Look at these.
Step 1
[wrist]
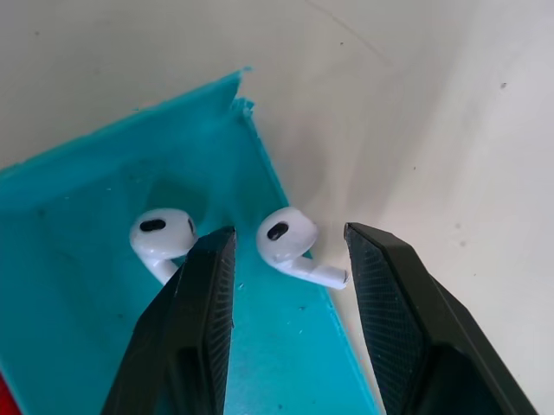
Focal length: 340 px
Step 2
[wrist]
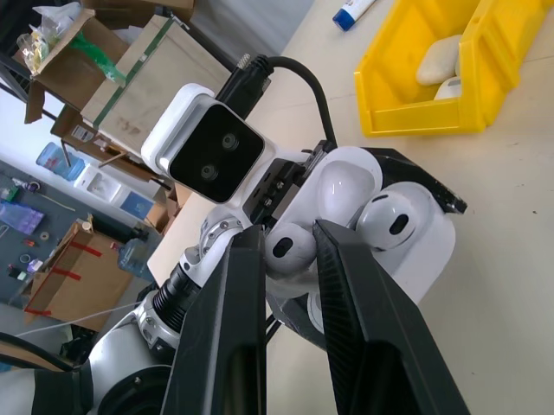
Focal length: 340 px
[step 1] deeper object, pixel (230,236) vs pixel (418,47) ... pixel (418,47)
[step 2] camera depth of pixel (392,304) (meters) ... 0.064
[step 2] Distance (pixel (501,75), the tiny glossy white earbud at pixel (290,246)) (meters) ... 0.274
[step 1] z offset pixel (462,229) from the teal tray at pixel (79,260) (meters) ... 0.027
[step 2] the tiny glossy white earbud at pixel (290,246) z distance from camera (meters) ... 0.098
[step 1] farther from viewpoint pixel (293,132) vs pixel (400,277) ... pixel (293,132)
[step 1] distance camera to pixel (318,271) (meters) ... 0.105
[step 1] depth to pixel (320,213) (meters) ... 0.122
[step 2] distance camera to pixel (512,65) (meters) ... 0.271
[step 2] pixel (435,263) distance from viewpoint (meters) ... 0.118
